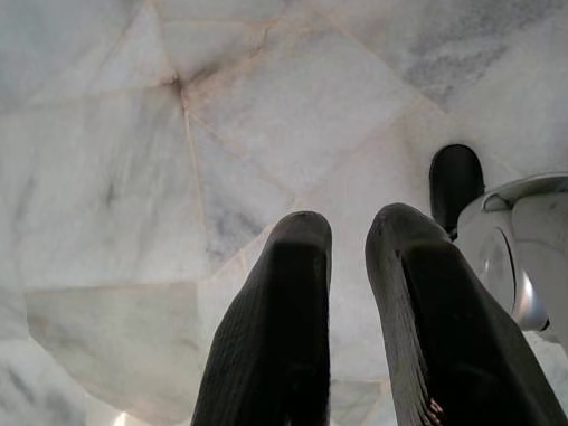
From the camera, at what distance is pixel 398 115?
0.64 metres

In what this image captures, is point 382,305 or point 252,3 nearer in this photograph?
point 382,305

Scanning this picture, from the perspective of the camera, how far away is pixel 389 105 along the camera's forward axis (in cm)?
64.2

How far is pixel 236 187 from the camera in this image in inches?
28.51

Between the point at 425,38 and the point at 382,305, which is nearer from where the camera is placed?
the point at 382,305

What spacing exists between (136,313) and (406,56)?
61.3 centimetres

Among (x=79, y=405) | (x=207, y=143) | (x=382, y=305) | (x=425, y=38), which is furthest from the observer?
(x=79, y=405)

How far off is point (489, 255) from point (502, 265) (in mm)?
25

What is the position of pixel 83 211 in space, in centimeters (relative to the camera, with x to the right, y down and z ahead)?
(-34.8, -0.2, 81.6)

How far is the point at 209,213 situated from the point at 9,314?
46.9 centimetres

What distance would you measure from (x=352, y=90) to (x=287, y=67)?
0.340ft

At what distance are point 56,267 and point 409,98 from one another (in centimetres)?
68.2

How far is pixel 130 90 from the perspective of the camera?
2.466ft

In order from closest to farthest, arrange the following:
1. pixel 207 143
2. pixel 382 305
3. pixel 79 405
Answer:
pixel 382 305 → pixel 207 143 → pixel 79 405

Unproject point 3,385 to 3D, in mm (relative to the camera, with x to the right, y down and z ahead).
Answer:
(-538, 331, 926)

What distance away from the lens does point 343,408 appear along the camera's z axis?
0.73 m

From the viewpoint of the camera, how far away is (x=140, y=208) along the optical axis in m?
0.78

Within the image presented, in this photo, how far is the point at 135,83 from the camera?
74.7cm

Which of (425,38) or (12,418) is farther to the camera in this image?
(12,418)

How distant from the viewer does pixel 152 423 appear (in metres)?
0.84

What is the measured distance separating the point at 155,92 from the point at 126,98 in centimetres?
5.5

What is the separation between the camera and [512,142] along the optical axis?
60.5cm

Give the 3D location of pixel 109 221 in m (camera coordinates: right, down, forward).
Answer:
(-0.299, 0.015, 0.803)
